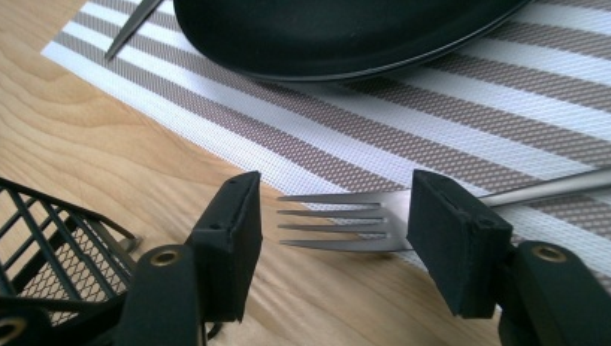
- camera depth of pixel (103, 267): 158 millimetres.
- depth order pixel (377, 214) vs pixel (162, 276) - farther: Pixel (377, 214).
- sensor-to-pixel (398, 72) distance: 150 millimetres.
- pixel (566, 105) distance to camera: 121 millimetres.
